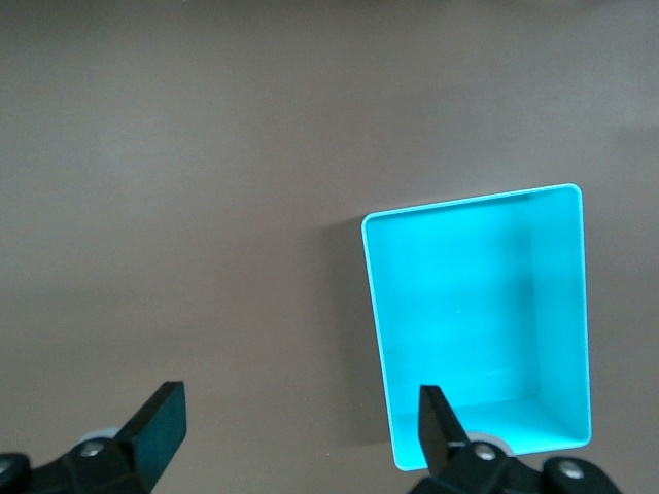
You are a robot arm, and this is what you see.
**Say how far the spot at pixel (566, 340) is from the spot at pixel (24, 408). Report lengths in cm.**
75.8

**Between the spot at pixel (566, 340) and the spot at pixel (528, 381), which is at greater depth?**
spot at pixel (528, 381)

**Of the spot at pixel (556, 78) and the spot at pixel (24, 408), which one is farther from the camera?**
spot at pixel (24, 408)

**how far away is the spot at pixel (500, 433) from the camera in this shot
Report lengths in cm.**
51.6

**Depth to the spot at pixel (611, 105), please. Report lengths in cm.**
50.6

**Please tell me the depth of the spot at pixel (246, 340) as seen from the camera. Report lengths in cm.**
56.3

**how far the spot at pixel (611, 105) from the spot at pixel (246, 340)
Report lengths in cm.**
57.5

